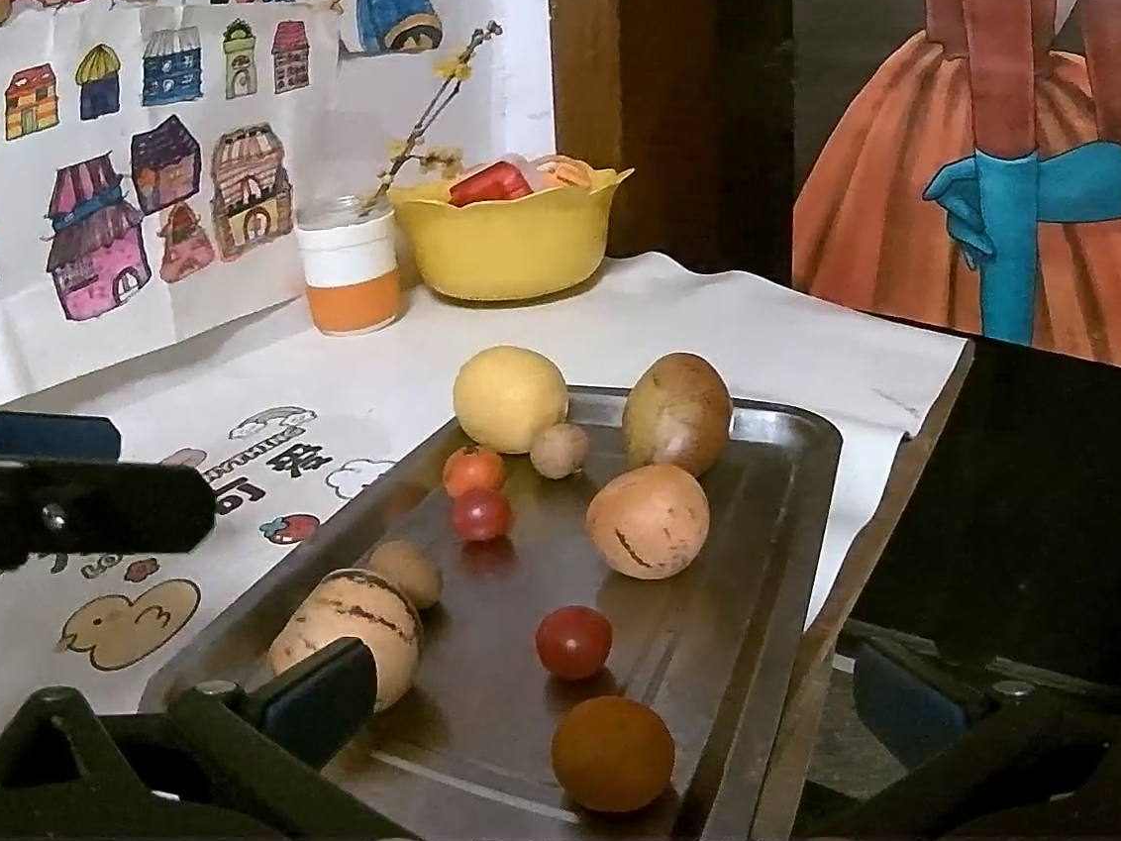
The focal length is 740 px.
(1) Can you confirm whether the lemon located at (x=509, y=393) is wider than 100 mm?
(A) No
(B) Yes
Solution: A
(2) Which vertical direction in the frame gets the yellow bowl located at (x=537, y=246) over to the lemon?
(A) up
(B) down
Solution: B
(3) On the screen, to get to the metal tray located at (x=455, y=764), which vertical direction does the yellow bowl located at (x=537, y=246) need to take?
(A) down
(B) up
Solution: A
(4) Seen from the camera, does the metal tray located at (x=455, y=764) have to move closer or farther to get over to the yellow bowl located at (x=537, y=246)?
(A) closer
(B) farther
Solution: B
(5) What depth direction, closer to the camera or farther from it, takes the lemon to the yellow bowl located at (x=537, y=246)?
(A) farther
(B) closer
Solution: A
